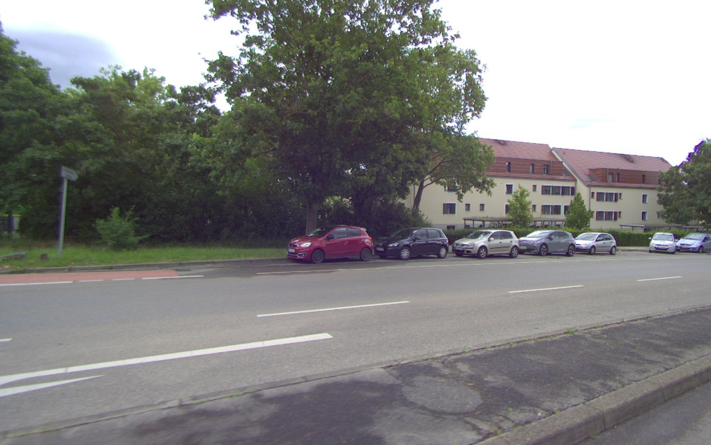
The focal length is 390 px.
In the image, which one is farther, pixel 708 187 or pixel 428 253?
pixel 708 187

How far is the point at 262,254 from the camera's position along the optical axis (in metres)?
16.0

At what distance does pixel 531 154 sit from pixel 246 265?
5744 centimetres

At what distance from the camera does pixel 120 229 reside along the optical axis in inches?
596

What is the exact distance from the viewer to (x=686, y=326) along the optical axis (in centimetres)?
547

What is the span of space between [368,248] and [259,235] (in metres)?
9.85

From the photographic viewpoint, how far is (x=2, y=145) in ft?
62.5

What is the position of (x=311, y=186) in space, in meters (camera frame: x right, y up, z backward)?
(-2.00, 1.59, -17.78)

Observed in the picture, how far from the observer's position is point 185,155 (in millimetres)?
19045

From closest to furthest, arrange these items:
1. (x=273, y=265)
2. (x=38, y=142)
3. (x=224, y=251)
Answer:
(x=273, y=265), (x=224, y=251), (x=38, y=142)

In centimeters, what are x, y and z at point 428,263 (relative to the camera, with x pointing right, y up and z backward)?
(289, -154, -1506)

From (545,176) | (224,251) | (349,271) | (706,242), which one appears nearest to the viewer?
(349,271)

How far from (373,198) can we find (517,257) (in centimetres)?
1509

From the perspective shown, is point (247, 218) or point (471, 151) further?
point (471, 151)

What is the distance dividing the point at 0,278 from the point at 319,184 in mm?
11609

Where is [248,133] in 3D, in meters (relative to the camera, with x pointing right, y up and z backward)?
(-4.58, 3.66, -16.63)

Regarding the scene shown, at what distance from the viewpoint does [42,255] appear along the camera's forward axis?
11800mm

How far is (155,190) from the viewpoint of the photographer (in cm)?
2105

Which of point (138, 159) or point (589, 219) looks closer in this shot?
point (138, 159)

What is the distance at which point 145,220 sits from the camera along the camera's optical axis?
817 inches

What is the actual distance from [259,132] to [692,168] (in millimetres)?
42894

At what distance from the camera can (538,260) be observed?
17288mm

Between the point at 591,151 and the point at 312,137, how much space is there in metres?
63.6
